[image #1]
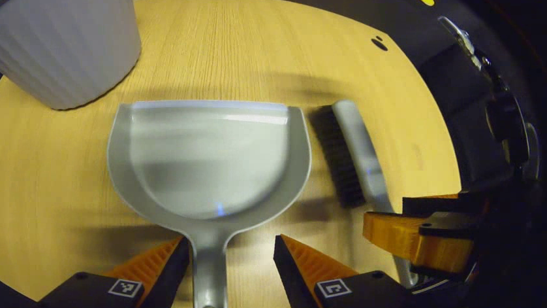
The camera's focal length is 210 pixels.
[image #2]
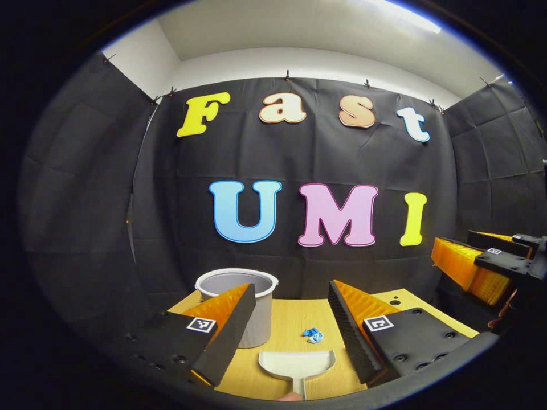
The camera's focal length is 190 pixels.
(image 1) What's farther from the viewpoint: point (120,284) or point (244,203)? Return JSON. {"value": "point (244,203)"}
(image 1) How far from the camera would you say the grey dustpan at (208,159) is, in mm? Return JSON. {"value_mm": 162}
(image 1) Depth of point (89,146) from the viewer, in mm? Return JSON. {"value_mm": 140}
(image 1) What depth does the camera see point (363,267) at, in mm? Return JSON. {"value_mm": 189}
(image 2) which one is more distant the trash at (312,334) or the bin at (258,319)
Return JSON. {"value": "trash"}
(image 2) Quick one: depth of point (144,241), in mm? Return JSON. {"value_mm": 752}
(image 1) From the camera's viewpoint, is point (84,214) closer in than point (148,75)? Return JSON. {"value": true}
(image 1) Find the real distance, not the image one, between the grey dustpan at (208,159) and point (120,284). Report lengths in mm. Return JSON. {"value_mm": 124}
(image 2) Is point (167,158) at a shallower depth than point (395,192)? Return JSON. {"value": false}
